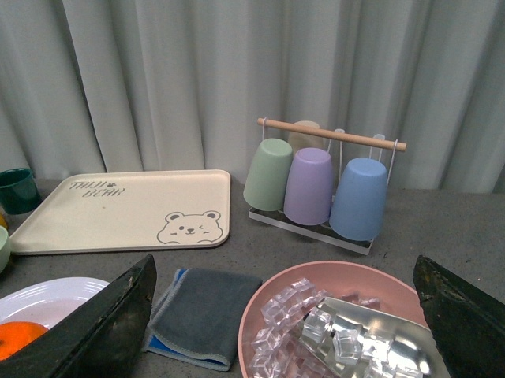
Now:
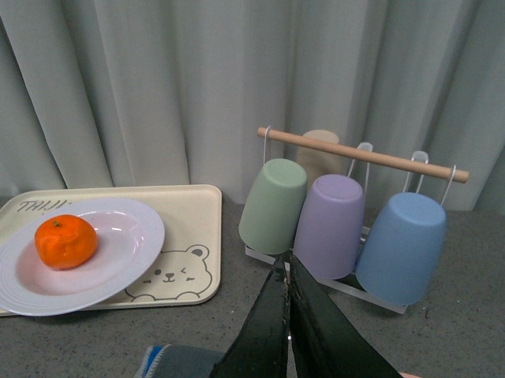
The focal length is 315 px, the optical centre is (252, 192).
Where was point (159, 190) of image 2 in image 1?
[180, 173]
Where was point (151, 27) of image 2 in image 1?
[179, 45]
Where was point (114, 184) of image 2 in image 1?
[144, 169]
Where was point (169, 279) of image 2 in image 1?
[190, 232]
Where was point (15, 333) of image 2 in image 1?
[81, 264]
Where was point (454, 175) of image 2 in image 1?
[395, 146]
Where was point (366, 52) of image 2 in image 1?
[340, 61]
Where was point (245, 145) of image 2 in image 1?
[249, 135]
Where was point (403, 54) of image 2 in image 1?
[370, 63]
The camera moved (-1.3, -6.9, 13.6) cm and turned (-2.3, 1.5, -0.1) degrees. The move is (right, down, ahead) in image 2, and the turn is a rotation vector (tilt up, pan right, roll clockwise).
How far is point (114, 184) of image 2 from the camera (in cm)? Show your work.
Match in image 1: (144, 169)
Lens distortion: small
Corrected for the turn = (144, 169) rotated by (2.3, -1.5, 0.1) degrees = (134, 156)
Shift in y = 156 - 184 = -28 px
Pixels from centre = 156 - 192 = -36 px
Depth = (focal length * move down - pixels from centre * move ahead) / shift = (315 * (-6.9) - (-36) * 13.6) / (-28) = (-2173.5 - (-489.6)) / (-28) = -1683.9 / (-28) = 60.1 cm
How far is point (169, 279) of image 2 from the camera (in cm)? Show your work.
Match in image 1: (190, 232)
Lens distortion: small
Corrected for the turn = (190, 232) rotated by (2.3, -1.5, 0.1) degrees = (182, 219)
Shift in y = 219 - 279 = -60 px
Pixels from centre = 219 - 192 = 27 px
Depth = (focal length * move down - pixels from centre * move ahead) / shift = (315 * (-6.9) - 27 * 13.6) / (-60) = (-2173.5 - 367.2) / (-60) = -2540.7 / (-60) = 42.3 cm
